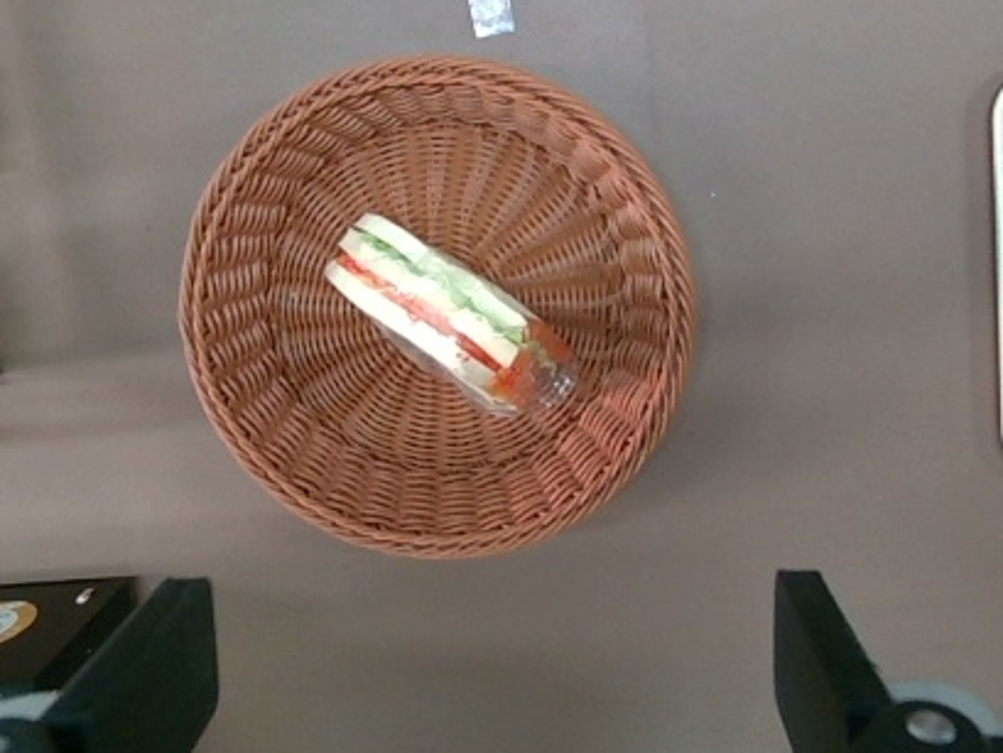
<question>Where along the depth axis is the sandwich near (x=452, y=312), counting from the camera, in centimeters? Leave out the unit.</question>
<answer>49.7</answer>
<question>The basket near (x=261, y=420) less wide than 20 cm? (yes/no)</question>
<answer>No.</answer>
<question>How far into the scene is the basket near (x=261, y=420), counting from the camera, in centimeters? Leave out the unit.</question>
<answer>57.1</answer>
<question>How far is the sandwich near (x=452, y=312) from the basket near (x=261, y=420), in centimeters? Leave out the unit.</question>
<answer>16.0</answer>
